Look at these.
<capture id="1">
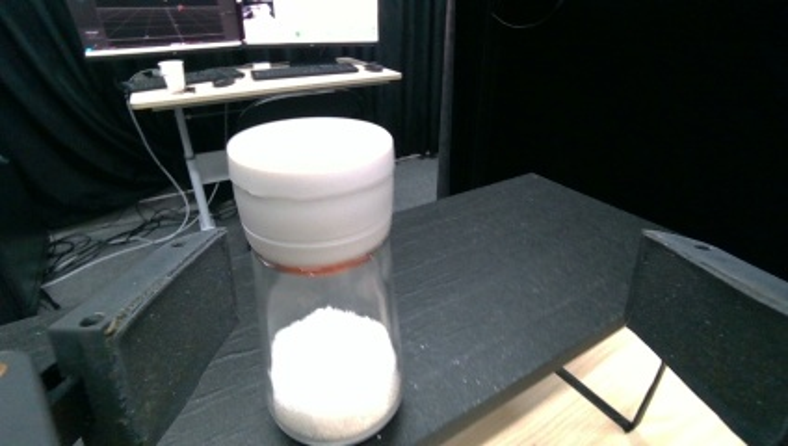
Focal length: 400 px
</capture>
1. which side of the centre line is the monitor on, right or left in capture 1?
left
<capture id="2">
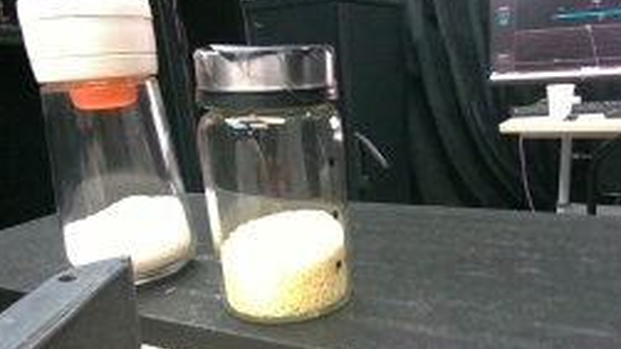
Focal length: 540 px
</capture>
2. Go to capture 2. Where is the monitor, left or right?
right
